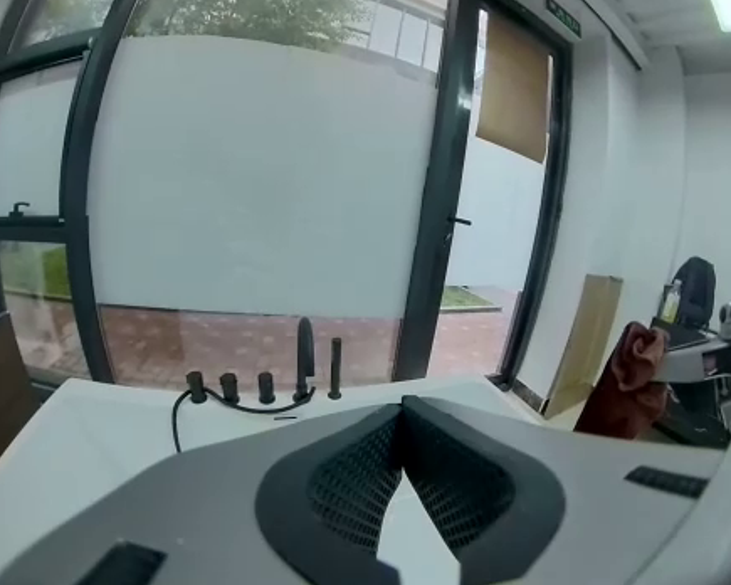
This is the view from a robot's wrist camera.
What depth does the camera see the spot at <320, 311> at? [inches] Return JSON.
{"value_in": 47.5}
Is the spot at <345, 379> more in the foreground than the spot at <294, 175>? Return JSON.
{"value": false}
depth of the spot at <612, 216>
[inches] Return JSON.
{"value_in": 43.9}
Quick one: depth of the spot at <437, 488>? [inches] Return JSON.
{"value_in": 3.2}
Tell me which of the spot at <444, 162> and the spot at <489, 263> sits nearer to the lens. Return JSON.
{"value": "spot at <444, 162>"}
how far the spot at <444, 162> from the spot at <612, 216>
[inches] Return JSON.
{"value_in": 46.5}
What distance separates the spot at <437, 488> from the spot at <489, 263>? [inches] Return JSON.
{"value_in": 57.3}
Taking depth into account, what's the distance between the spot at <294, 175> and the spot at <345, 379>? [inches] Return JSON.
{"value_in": 41.3}
